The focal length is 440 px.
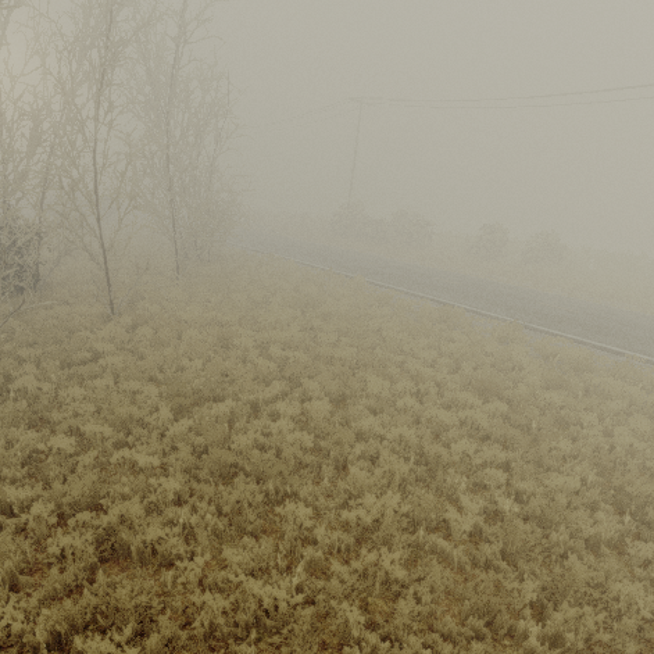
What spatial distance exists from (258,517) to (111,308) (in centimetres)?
1100

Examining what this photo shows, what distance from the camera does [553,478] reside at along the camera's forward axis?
781cm

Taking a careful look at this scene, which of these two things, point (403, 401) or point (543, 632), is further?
point (403, 401)

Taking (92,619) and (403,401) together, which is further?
(403,401)

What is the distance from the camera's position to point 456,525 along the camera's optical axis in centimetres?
654

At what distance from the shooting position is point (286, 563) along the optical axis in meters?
5.71

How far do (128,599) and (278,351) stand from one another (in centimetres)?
795

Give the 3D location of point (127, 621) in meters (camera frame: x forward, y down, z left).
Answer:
(4.58, 3.28, 2.23)

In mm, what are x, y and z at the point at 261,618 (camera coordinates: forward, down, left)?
(4814, 3347, 754)

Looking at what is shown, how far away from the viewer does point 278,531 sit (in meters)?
6.44

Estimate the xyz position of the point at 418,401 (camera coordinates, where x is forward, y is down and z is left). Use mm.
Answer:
(10686, 1836, -2159)

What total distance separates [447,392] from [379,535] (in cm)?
558

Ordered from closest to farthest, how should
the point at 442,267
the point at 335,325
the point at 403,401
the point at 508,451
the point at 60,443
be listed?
the point at 60,443, the point at 508,451, the point at 403,401, the point at 335,325, the point at 442,267

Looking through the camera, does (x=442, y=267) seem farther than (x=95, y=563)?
Yes

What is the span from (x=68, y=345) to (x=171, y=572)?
28.3 feet

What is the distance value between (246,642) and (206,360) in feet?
27.4

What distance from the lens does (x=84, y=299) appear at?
643 inches

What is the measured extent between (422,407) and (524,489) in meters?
3.05

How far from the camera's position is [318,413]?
885 cm

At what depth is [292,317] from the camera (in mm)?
16875

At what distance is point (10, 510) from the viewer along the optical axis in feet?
20.1

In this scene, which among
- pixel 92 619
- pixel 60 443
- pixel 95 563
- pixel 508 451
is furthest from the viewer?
pixel 508 451

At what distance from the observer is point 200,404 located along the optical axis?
9.68m
